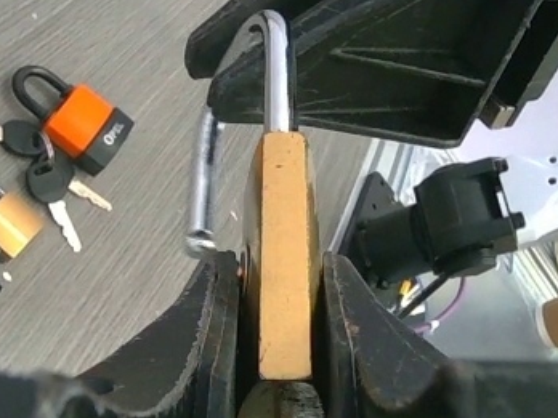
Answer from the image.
object length the padlock near (85, 125) = 7.1 centimeters.
Euclidean the padlock near (85, 125)–the key near (21, 138) = 3.7 centimeters.
